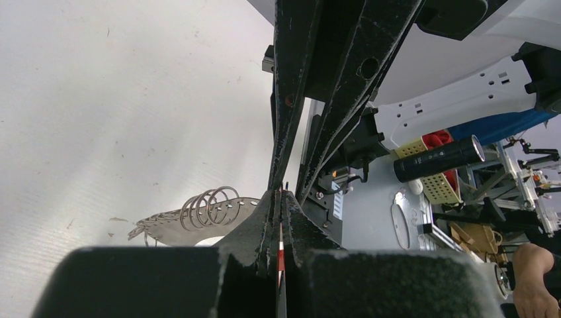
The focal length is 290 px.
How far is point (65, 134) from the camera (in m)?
0.290
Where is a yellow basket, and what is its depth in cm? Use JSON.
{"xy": [438, 191], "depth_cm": 90.6}
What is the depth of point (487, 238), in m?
3.516
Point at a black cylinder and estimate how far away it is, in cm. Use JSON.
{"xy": [460, 152], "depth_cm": 69.9}
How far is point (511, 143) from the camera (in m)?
2.730
